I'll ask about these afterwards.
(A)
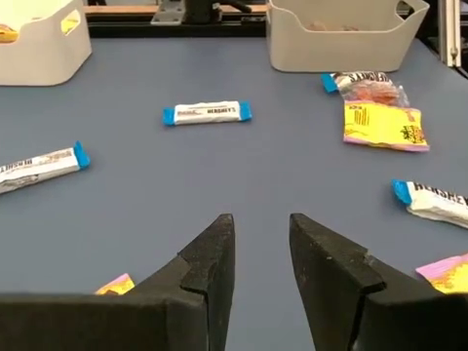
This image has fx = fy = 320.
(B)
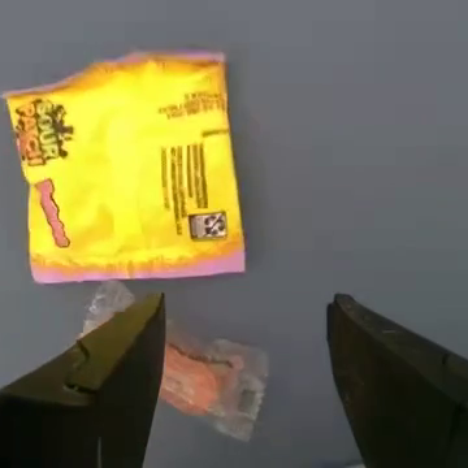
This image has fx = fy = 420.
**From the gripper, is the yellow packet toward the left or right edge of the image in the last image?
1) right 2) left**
2

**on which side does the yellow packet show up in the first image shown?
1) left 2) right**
2

